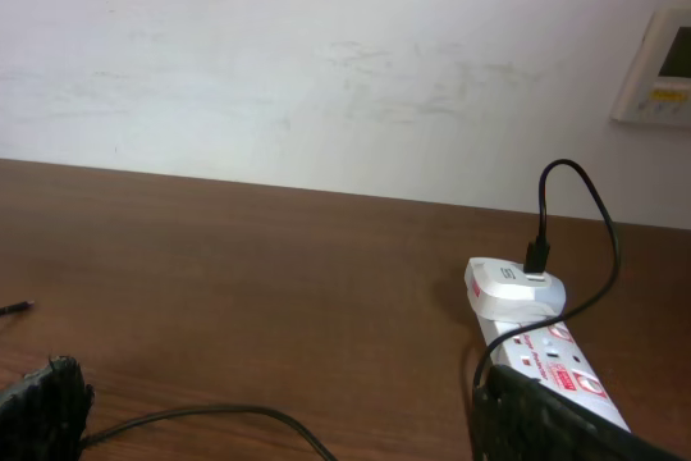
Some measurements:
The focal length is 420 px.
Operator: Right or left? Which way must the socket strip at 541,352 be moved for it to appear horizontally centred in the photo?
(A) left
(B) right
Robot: (A) left
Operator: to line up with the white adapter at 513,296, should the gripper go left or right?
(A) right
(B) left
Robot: (A) right
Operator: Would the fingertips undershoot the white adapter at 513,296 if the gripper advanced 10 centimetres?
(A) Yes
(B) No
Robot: (A) Yes
